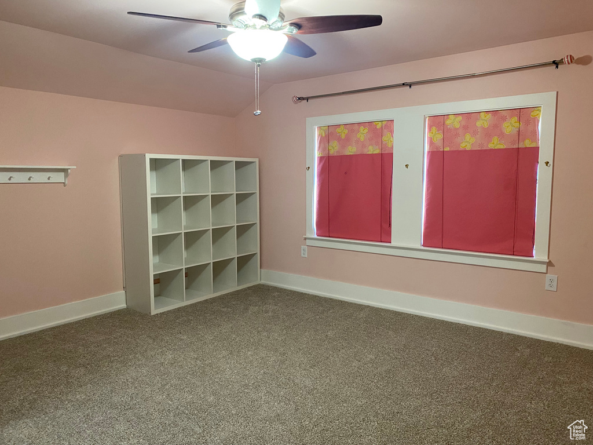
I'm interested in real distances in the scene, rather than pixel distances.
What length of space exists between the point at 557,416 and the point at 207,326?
2371 mm

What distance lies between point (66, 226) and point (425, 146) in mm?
3070

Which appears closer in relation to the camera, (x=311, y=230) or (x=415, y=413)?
(x=415, y=413)

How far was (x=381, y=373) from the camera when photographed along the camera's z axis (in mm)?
2482

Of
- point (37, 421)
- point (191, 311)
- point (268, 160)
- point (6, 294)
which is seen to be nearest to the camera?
point (37, 421)

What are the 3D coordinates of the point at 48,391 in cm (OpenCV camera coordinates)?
(-138, 95, 228)

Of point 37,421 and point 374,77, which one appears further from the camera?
point 374,77

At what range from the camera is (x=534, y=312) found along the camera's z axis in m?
3.03

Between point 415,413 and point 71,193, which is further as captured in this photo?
point 71,193

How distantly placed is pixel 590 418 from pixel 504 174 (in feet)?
5.63

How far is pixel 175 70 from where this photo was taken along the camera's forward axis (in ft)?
11.6

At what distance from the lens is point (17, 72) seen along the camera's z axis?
2902 millimetres

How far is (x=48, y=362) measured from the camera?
8.67 ft

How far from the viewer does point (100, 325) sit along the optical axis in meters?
3.31

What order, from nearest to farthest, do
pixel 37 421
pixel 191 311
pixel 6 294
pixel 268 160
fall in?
pixel 37 421
pixel 6 294
pixel 191 311
pixel 268 160

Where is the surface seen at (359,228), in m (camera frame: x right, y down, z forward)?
(0.60, 0.05, 3.88)

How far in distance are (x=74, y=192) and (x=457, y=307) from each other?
333 cm

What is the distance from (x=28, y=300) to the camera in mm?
3188

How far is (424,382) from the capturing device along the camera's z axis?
7.75 feet

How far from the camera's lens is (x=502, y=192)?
10.2 ft

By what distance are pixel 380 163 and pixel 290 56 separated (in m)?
1.20

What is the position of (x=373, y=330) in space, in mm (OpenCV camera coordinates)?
(603, 842, 3180)

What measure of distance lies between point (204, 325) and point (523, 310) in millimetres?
2466
